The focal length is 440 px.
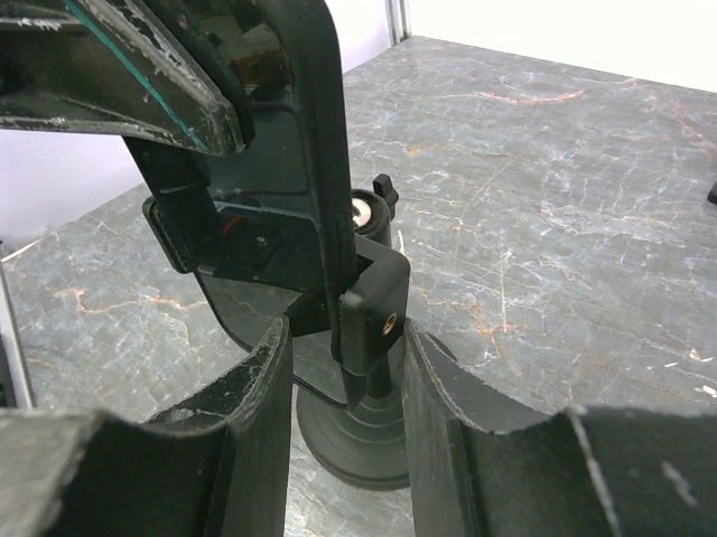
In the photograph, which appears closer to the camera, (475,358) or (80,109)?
(80,109)

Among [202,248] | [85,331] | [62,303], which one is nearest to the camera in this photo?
[202,248]

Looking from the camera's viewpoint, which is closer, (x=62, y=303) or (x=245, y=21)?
(x=245, y=21)

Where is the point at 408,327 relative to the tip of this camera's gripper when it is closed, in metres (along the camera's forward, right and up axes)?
(-0.012, 0.018, 0.003)

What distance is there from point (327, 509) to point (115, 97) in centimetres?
24.6

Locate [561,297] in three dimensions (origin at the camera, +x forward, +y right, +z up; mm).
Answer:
(329, 155, -21)

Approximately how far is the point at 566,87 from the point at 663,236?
27.3 centimetres

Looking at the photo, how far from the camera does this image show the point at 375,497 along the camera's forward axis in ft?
0.848

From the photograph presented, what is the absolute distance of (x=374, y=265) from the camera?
0.399 ft

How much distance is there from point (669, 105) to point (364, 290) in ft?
1.706

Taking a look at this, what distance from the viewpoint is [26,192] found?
569 mm

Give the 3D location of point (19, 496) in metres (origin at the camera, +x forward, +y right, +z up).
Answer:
(0.030, -0.024, -0.016)

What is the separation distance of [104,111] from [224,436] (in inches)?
3.38

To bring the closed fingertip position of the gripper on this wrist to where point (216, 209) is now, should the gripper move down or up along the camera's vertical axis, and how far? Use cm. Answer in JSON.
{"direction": "up", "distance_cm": 3.8}

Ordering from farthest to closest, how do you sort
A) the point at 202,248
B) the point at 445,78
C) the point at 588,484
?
the point at 445,78, the point at 202,248, the point at 588,484

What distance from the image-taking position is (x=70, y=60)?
9.8cm

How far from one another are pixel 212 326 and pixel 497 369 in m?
0.236

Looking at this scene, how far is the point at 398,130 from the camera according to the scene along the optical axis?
543mm

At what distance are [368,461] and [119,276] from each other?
0.333 m

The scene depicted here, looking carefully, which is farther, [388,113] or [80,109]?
[388,113]

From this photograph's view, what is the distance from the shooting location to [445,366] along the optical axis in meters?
0.102

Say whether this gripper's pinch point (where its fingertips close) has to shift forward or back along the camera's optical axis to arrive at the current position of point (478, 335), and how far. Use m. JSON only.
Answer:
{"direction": "forward", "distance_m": 0.172}

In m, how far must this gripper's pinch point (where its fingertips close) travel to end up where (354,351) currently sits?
0.019

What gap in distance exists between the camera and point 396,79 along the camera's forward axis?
2.113 feet

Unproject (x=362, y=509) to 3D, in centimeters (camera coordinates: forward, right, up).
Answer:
(25.5, 0.3, -14.1)

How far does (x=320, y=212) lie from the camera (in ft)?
0.319

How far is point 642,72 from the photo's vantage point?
0.519 metres
